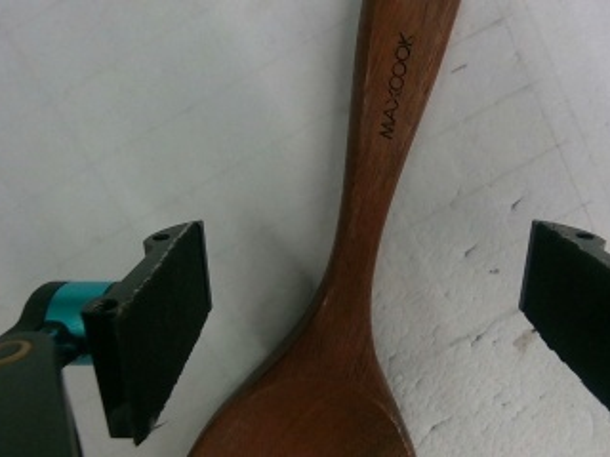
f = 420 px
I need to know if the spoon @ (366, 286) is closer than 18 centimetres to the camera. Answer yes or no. Yes
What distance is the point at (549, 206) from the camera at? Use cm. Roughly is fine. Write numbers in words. Twelve centimetres
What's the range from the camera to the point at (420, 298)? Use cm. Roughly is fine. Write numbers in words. Twelve centimetres
